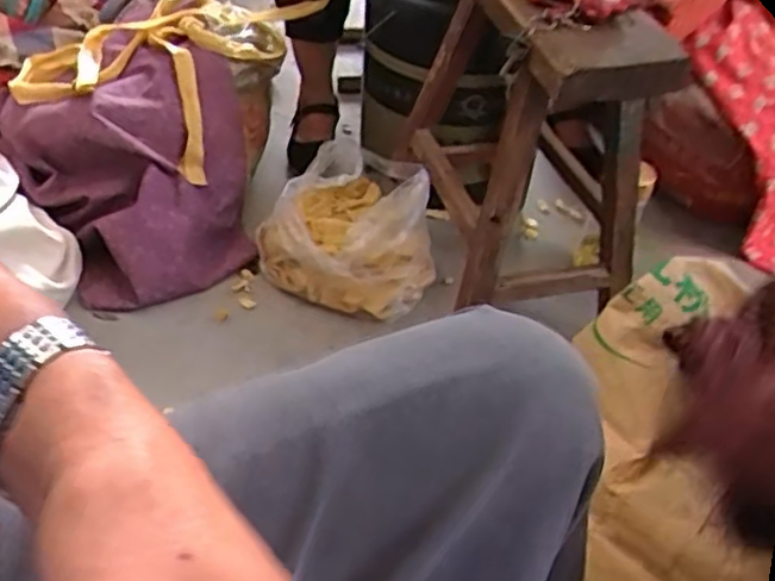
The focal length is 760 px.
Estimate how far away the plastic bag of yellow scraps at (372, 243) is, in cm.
110.7
